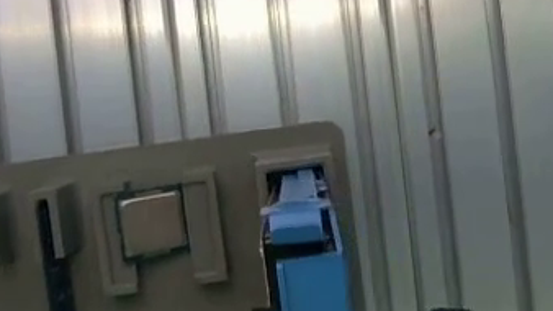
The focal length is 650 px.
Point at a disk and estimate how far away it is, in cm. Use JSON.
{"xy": [311, 292], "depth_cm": 19.9}
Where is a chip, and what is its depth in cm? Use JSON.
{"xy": [151, 221], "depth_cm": 33.9}
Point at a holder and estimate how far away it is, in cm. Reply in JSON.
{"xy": [26, 177], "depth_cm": 34.6}
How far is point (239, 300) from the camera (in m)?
0.348
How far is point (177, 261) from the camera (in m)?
0.347
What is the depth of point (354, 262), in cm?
35.1
